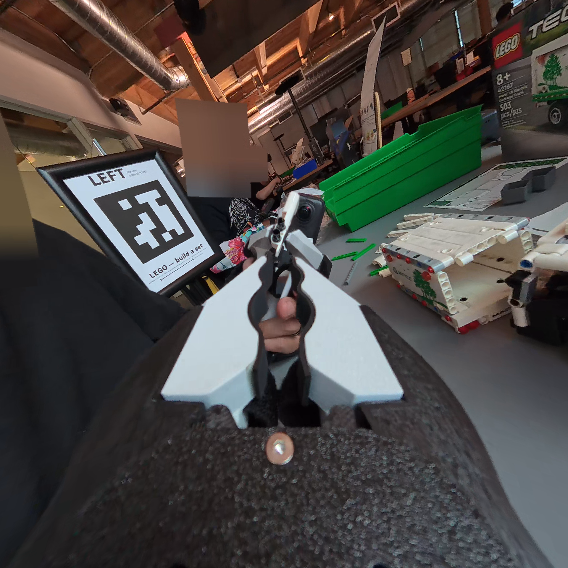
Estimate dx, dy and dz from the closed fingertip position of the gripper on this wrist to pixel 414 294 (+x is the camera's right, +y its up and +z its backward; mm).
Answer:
(133, -26, -90)

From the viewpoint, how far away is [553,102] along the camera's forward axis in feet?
1.041

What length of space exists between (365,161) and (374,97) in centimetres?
55.6

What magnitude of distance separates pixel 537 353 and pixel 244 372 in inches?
7.83

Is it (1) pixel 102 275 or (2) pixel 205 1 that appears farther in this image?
(2) pixel 205 1

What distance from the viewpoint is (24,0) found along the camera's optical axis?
2.310 m

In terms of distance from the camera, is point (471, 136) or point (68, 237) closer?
point (68, 237)

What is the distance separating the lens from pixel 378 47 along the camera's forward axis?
901 mm

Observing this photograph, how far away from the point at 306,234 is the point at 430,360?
0.184 m

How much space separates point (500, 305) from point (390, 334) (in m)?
0.166

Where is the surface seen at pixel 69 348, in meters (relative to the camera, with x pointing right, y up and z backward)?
(-0.199, -0.060, -0.221)

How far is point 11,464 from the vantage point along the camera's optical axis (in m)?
0.161

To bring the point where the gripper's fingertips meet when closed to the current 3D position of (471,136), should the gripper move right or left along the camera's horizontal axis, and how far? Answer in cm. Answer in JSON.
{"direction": "right", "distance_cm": 33.6}

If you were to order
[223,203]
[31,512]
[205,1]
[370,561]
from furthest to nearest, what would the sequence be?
[205,1]
[223,203]
[31,512]
[370,561]

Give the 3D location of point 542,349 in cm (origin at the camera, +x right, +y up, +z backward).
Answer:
(17.0, -4.3, -15.7)

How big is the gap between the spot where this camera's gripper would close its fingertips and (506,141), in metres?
0.496

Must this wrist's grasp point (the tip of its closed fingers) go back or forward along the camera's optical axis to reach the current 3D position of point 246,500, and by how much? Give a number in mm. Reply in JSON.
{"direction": "back", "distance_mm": 110}

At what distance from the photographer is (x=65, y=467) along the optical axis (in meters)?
0.184

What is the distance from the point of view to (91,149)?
2.634 meters

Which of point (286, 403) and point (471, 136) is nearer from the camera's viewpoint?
point (286, 403)

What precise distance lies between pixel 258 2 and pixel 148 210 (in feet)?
13.697

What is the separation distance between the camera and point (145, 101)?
4423 millimetres

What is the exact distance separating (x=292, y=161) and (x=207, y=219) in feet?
8.099

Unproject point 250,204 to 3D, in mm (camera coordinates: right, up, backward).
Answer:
(-175, 416, -1253)

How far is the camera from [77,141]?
2.895 metres

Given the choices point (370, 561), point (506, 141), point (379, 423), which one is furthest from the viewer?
point (506, 141)

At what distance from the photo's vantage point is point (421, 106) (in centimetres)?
256.1
